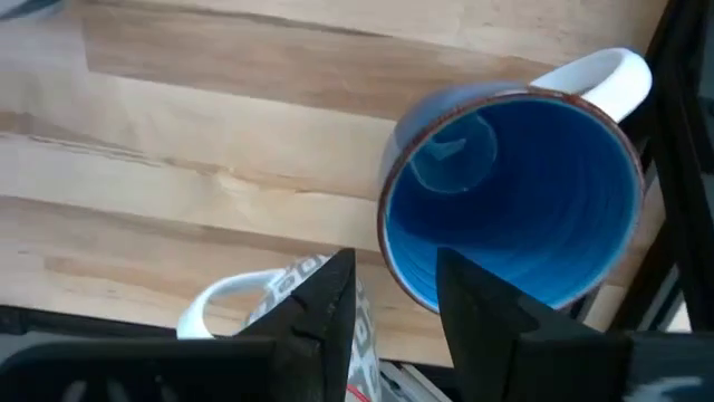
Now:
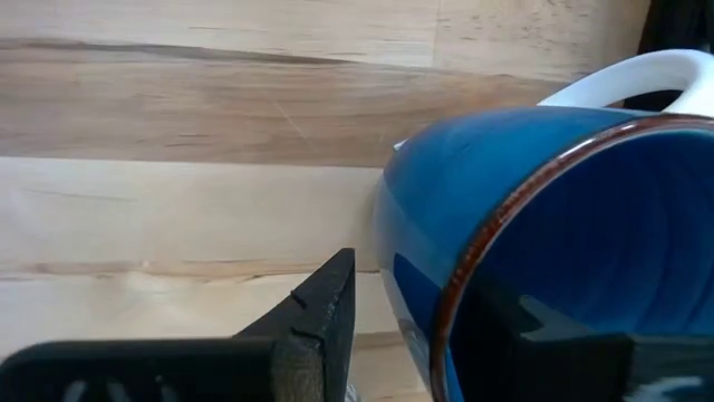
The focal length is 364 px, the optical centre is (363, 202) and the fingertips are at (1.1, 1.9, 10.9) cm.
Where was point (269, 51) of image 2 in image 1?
[334, 24]
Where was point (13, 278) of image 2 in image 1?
[150, 164]
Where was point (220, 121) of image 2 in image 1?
[290, 72]
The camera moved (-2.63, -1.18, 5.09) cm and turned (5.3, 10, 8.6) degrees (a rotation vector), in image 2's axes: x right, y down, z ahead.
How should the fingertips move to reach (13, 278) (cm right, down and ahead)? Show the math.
In image 1: (150, 164)
Lens distortion: small
With the camera's turn undone = (150, 164) rotated by (-5.3, -10, -8.6) degrees = (53, 237)
Shift in y = 237 - 278 = -41 px
Pixels from centre = 237 - 202 = 35 px
Depth = (focal length * move down - pixels from centre * move ahead) / shift = (364 * (-1.18) - 35 * 5.09) / (-41) = (-429.52 - 178.15) / (-41) = -607.67 / (-41) = 14.8 cm
Right of the camera ≈ -14.4 cm
Down from the camera ≈ 3.1 cm
From the fingertips = (right, down, depth) - fingertips = (-14.4, 3.1, 14.8) - (1.1, 1.9, 10.9) = (-15.5, 1.2, 3.9) cm
Between the fingers? no
